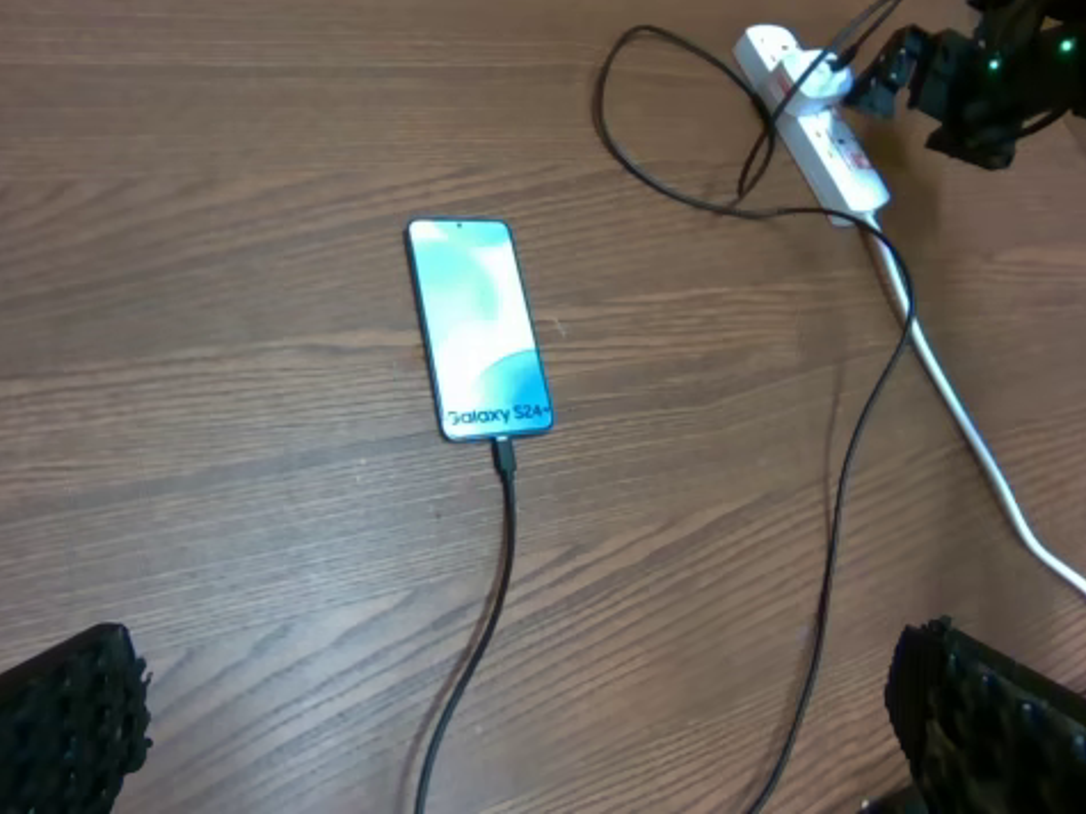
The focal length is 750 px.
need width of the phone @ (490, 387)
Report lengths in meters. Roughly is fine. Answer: Around 0.07 m, I'd say.
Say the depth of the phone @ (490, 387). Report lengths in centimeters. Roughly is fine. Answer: Around 48 cm.
